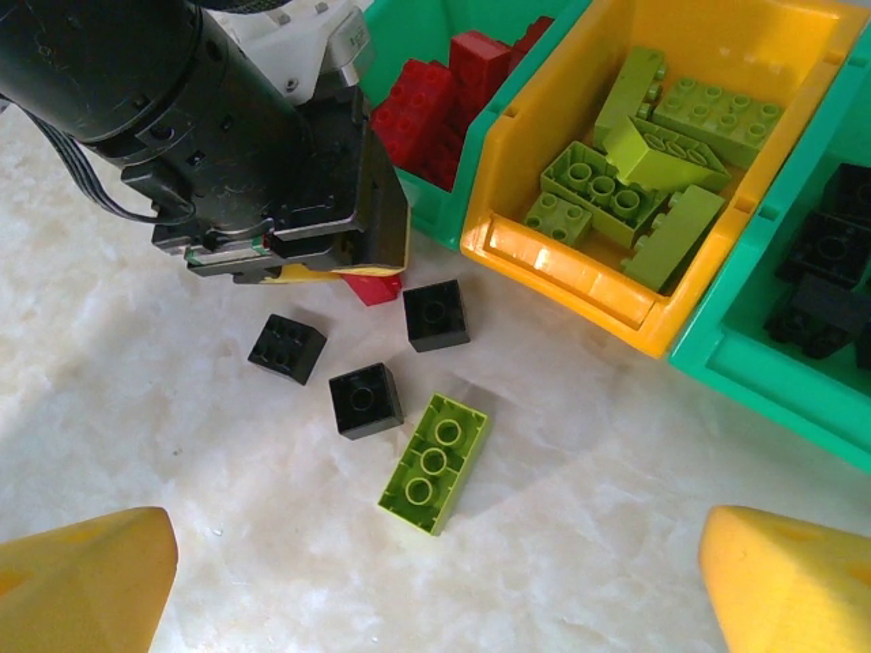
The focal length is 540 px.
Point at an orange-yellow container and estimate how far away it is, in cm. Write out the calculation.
Location: (781, 51)
Edges: (547, 61), (766, 191)
Span in the image = √((766 - 547)² + (191 - 61)²) = 255 px
Actual span ≈ 12.3 cm
Depth = focal length × actual span / span in the image = 540 × 12.3 / 255 = 26.0 cm
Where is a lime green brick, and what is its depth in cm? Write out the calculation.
Location: (440, 456)
Edges: (408, 520), (465, 407)
Span in the image = √((465 - 408)² + (520 - 407)²) = 127 px
Actual span ≈ 6.3 cm
Depth = focal length × actual span / span in the image = 540 × 6.3 / 127 = 26.8 cm
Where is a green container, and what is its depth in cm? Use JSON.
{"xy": [406, 27], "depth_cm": 33.8}
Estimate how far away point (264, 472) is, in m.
0.30
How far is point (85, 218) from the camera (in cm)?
41.5
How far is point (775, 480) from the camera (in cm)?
25.1
